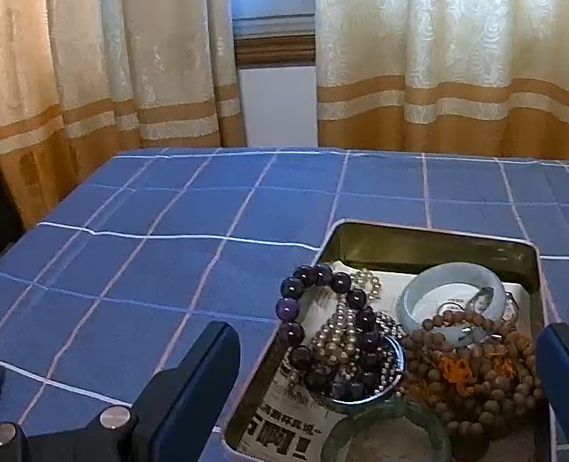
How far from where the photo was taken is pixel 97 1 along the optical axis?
2.586ft

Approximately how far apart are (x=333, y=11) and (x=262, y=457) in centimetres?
71.1

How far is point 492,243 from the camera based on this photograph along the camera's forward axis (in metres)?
0.281

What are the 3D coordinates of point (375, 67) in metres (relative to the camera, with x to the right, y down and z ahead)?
(0.167, -0.317, 0.793)

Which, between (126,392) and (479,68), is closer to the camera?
(126,392)

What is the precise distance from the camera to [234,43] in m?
0.877

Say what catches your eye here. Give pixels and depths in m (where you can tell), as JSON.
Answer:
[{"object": "blue checked tablecloth", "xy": [132, 274], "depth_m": 0.368}, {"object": "green bangle", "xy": [386, 445]}, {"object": "pale jade bangle", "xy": [453, 292]}, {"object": "purple bead bracelet", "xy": [311, 289]}]

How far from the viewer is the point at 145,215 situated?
0.451 m

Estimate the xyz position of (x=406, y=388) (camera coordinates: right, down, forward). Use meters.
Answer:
(0.064, 0.088, 0.224)

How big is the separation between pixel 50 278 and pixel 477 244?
1.214ft

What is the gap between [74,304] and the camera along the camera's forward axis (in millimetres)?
339

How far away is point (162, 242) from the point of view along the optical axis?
0.404 m

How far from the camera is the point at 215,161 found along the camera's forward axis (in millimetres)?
546

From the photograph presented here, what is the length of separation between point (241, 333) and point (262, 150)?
1.005 feet

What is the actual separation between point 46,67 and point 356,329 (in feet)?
3.237

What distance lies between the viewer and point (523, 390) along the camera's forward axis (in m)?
0.191

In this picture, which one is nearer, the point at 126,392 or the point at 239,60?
the point at 126,392

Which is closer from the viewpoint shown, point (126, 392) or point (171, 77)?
point (126, 392)
